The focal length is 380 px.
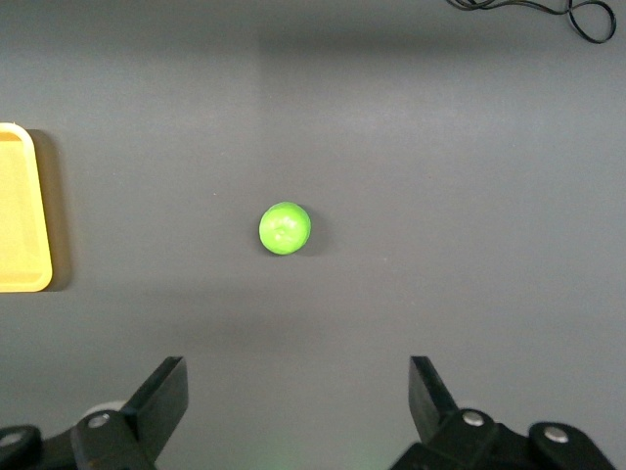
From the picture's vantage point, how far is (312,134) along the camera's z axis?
1.908ft

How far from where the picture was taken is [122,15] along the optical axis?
0.559 meters

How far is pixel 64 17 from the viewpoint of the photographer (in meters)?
0.563

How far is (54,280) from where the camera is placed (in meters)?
0.638

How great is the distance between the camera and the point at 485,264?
610 millimetres

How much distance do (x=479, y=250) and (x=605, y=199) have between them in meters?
0.207

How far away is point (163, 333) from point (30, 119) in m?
0.402

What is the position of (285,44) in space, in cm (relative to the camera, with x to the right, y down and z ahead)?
(-4.5, -28.5, 56.0)

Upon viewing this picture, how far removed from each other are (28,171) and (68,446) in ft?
2.056

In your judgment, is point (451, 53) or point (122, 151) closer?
point (451, 53)

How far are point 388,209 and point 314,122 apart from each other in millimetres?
176

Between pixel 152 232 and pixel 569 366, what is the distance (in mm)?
735

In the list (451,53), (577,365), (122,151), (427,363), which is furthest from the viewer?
(577,365)

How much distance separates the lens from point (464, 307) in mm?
624

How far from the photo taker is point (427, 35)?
55.2 centimetres

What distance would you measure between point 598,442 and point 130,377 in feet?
2.727

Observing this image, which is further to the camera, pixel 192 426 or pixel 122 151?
pixel 192 426

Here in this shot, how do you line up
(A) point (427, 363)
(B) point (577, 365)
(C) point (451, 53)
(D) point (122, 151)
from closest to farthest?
1. (A) point (427, 363)
2. (C) point (451, 53)
3. (D) point (122, 151)
4. (B) point (577, 365)

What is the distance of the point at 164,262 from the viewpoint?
2.054 ft

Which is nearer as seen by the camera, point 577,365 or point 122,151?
point 122,151

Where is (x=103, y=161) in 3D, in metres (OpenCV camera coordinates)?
(-0.339, -0.120, 0.599)

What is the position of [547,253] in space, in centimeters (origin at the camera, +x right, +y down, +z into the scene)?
(37.2, 2.7, 60.3)

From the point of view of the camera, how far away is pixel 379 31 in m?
0.552
